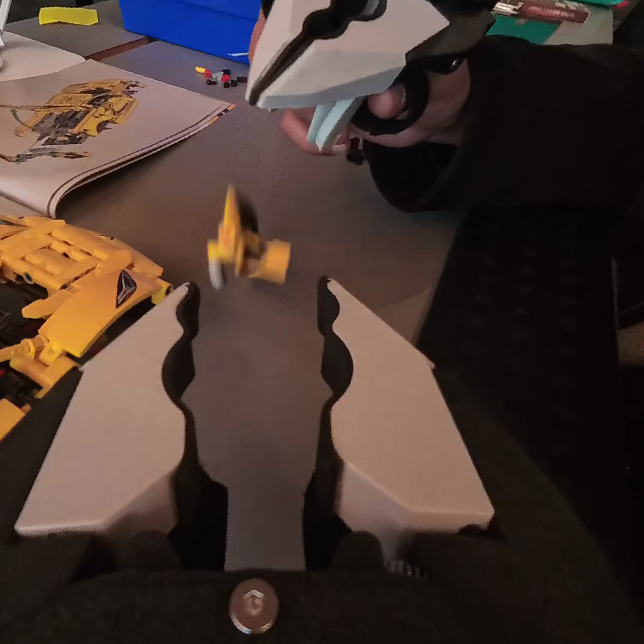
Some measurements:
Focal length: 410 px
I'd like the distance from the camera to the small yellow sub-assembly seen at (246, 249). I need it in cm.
The camera is 15.8 centimeters from the small yellow sub-assembly seen at (246, 249).
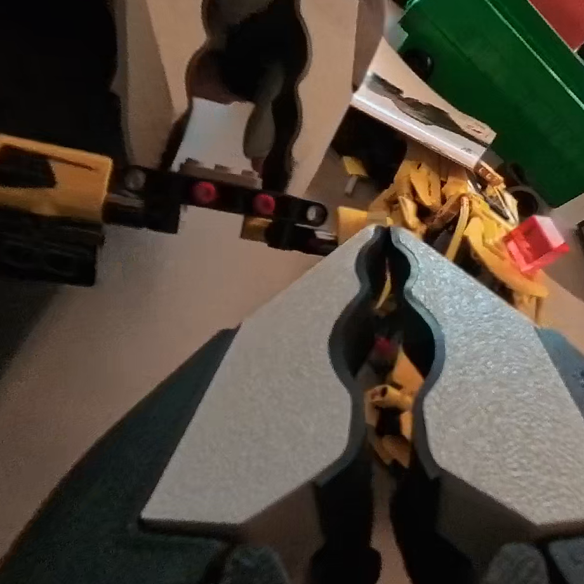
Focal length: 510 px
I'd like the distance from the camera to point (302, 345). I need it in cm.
The camera is 9.3 centimeters from point (302, 345).
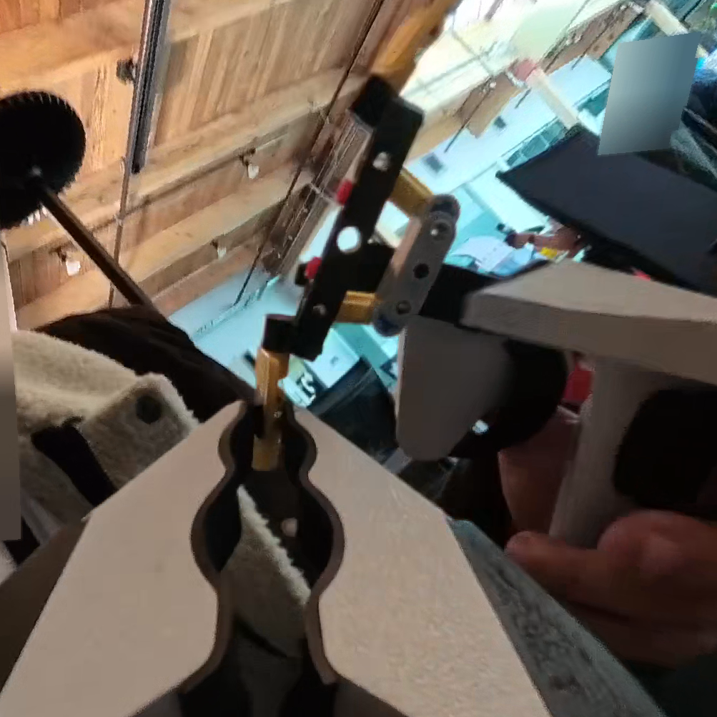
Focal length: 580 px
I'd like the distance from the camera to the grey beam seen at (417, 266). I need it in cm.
The camera is 13.0 centimeters from the grey beam seen at (417, 266).
